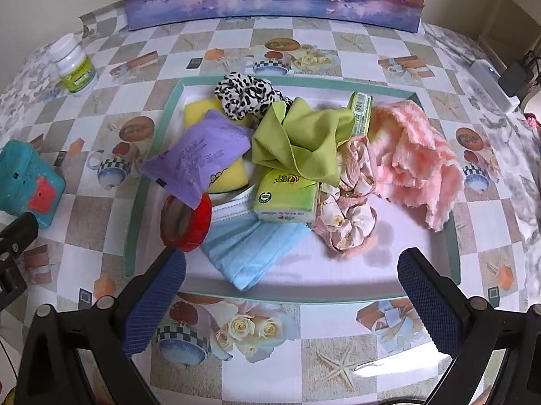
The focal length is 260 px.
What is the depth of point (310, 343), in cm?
17.9
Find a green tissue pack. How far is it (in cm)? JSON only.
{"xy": [285, 200], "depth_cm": 19.2}
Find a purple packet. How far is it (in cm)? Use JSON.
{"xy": [197, 159], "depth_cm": 18.3}
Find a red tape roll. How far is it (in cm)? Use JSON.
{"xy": [185, 217], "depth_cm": 19.2}
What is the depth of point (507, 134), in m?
0.307
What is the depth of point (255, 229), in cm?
20.6
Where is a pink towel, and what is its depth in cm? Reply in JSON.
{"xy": [414, 150], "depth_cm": 20.5}
